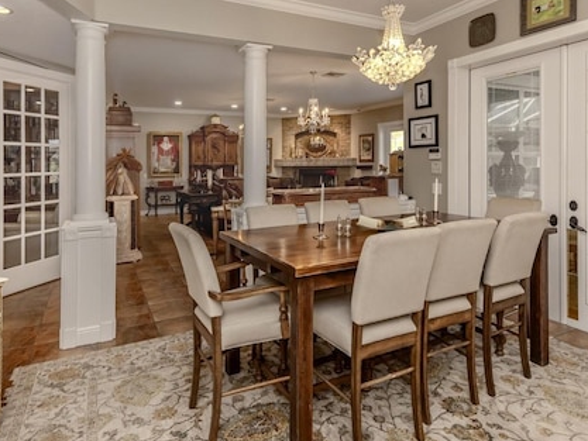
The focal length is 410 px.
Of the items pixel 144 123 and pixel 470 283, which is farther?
pixel 144 123

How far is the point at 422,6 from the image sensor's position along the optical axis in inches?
146

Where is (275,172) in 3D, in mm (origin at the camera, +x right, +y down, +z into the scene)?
(-462, -1232, 10333)

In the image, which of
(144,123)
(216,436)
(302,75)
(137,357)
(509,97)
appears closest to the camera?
(216,436)

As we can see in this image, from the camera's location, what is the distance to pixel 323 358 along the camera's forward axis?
2.53 meters

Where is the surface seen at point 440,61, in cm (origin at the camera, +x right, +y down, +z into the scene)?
(145, -158, 398)

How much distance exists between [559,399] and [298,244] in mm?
1657

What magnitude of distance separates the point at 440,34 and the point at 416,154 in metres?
1.20

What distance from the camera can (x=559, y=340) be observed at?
3.03 m

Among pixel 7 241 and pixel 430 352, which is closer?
pixel 430 352

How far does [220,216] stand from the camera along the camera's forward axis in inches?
218

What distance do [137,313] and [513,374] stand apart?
2.97 m

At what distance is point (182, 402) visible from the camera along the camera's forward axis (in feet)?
7.55

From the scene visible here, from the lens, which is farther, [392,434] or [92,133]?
[92,133]

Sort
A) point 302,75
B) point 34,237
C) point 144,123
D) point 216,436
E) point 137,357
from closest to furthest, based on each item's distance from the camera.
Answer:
point 216,436 → point 137,357 → point 34,237 → point 302,75 → point 144,123

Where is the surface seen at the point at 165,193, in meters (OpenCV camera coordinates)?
(-3.07, -0.66, 9.84)

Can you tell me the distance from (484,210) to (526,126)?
0.84 metres

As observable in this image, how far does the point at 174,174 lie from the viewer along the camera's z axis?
9.70 meters

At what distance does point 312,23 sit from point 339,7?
0.28 meters

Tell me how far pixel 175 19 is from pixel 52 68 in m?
2.38

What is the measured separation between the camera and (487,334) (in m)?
2.32

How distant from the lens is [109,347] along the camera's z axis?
3.00 metres

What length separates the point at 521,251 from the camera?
2.35 meters
